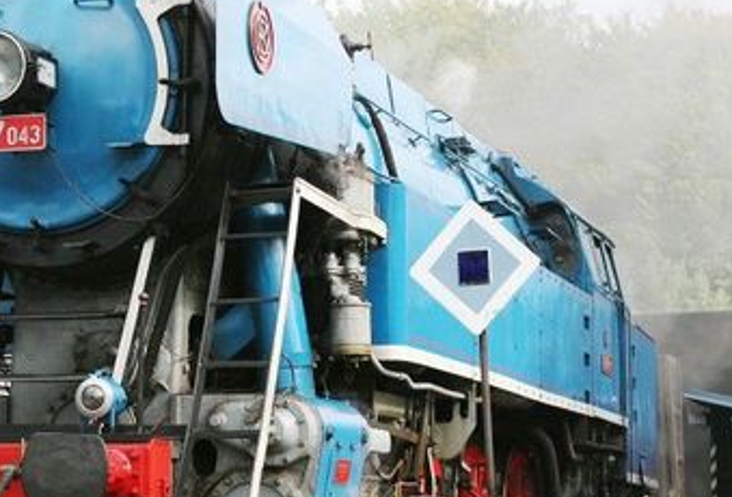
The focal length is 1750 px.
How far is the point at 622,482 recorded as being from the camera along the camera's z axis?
1539 cm

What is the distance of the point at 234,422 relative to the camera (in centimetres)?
746

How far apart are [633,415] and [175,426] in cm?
912

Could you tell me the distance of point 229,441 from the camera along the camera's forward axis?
750 cm

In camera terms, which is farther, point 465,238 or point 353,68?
point 353,68

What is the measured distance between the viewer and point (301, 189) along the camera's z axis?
780 cm

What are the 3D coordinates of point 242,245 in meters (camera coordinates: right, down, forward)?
(-0.59, -0.02, 8.34)

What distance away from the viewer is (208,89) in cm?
777

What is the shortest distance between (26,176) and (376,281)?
1943mm

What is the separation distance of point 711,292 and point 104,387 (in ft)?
136

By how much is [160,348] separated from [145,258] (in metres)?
0.45

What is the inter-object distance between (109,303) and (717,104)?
4562 cm

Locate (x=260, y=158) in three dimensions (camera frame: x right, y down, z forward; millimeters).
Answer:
(-497, -421, 8196)

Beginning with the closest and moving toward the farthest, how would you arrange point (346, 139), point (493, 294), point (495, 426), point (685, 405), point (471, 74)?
point (493, 294) < point (346, 139) < point (495, 426) < point (685, 405) < point (471, 74)

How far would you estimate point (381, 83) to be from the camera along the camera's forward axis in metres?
10.6

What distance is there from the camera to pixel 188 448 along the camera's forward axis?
7151 mm

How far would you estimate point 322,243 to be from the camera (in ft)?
28.3

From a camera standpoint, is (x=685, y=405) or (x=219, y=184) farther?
(x=685, y=405)

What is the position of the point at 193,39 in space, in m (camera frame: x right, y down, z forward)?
(-0.77, -0.93, 7.82)

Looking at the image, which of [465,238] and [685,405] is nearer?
[465,238]

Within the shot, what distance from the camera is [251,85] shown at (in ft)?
24.7

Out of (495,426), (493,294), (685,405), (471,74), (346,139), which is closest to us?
(493,294)

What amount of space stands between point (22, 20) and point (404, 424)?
10.5 ft
